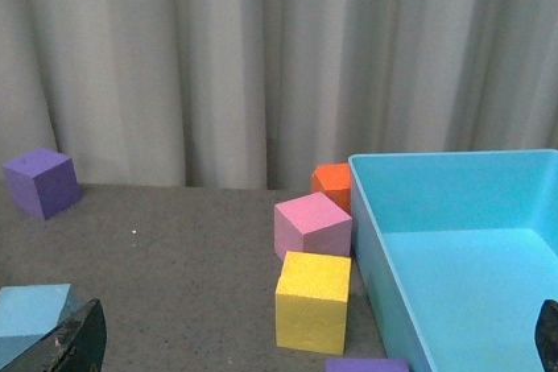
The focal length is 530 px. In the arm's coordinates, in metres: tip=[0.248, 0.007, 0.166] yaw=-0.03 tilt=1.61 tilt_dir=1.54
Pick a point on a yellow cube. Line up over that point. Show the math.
Yellow cube: at (311, 292)
Spot straight below the gripper: below the picture
Offset right in the picture ≈ 0.024 m
Offset up in the picture ≈ 0.270 m
Picture right, in the arm's axes = (cos(yaw), sin(yaw)) = (cos(-0.03), sin(-0.03)) = (1.000, -0.030)
Picture up, in the arm's axes = (-sin(yaw), cos(yaw)) = (0.030, 1.000)
Move = offset right · picture right + offset up · picture up = 0.024 · (1.000, -0.030) + 0.270 · (0.030, 1.000) = (0.032, 0.269) m
Target = tip + move = (0.248, 0.007) + (0.032, 0.269) = (0.280, 0.276) m
Length of the move = √(0.032² + 0.269²) = 0.271 m
Lined up before the move (within 0.02 m)? 0.271 ≥ 0.02, so no
